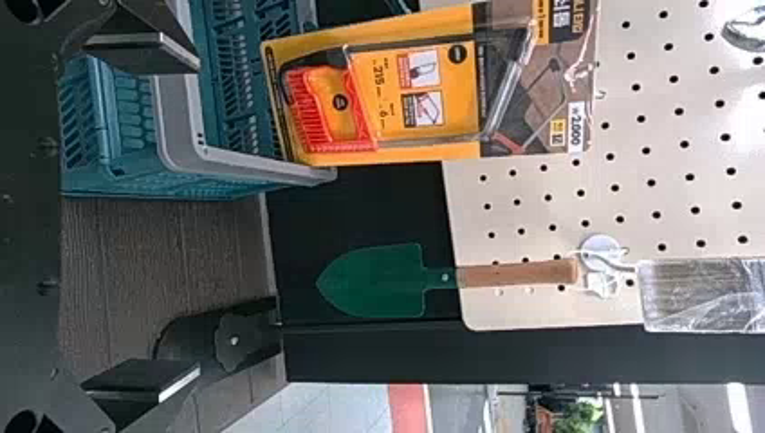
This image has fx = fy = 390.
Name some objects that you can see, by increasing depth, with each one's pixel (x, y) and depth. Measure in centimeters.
plastic-wrapped paint brush: [704, 294]; 26.5 cm
teal plastic basket: [109, 138]; 28.1 cm
yellow packaged hand saw: [399, 92]; 33.1 cm
beige pegboard: [675, 165]; 34.4 cm

